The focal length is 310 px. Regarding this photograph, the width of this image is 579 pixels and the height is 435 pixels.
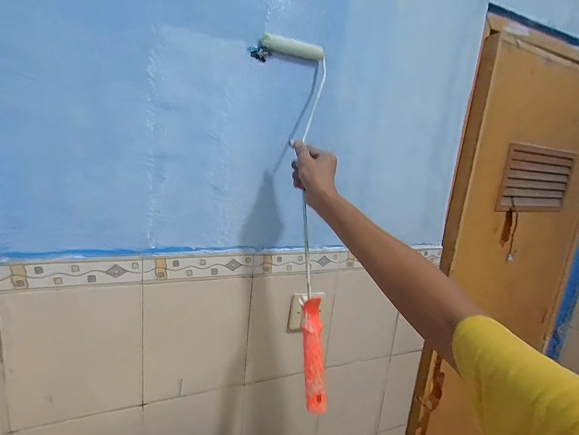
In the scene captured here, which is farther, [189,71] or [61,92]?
[189,71]

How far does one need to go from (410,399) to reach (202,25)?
3.505ft

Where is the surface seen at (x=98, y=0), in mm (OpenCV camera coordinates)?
(-271, -308, 441)

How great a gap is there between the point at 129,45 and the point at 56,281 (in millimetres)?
383

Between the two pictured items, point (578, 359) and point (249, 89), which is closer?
point (249, 89)

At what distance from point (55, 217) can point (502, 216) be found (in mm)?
1066

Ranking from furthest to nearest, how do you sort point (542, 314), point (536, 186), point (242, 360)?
1. point (542, 314)
2. point (536, 186)
3. point (242, 360)

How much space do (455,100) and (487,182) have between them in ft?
0.870

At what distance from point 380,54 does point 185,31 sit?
36.3cm

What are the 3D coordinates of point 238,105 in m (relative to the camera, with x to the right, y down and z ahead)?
(-0.091, -0.199, 0.554)

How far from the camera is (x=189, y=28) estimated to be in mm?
500

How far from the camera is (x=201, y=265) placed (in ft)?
1.885

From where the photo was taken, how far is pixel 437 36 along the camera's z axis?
0.628 m

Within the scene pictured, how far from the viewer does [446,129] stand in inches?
27.94

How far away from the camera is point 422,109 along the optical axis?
66.6cm

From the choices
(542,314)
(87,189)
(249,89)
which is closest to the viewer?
(87,189)

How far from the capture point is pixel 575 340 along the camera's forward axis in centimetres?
111.1

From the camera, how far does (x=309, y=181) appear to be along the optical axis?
1.482 feet

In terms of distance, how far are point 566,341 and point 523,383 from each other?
49.55 inches

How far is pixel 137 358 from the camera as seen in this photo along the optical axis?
57.1cm

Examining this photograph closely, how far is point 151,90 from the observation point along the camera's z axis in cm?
49.5

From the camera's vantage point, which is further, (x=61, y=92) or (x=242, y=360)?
(x=242, y=360)

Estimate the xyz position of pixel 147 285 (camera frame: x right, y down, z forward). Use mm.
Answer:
(-252, 119, 549)
